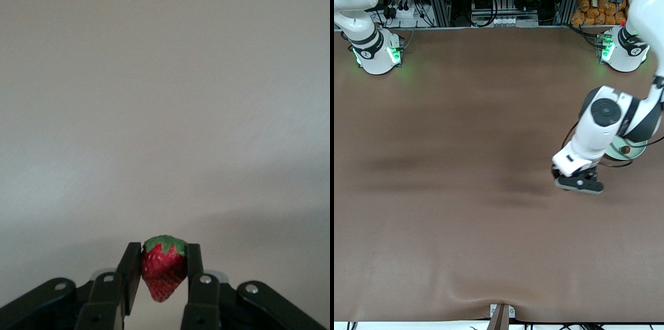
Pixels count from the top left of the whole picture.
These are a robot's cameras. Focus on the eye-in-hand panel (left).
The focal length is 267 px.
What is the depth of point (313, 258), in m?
0.281
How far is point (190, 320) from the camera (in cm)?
8.5
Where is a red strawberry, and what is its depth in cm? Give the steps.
Position in the image: (163, 268)
Opposite edges: (164, 235), (164, 300)
Apparent size = 300 - 235 = 65 px
Physical size: about 3.7 cm
Distance from the camera = focal length * physical size / apparent size = 267 * 3.7 / 65 = 15.2 cm
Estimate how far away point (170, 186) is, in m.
0.283
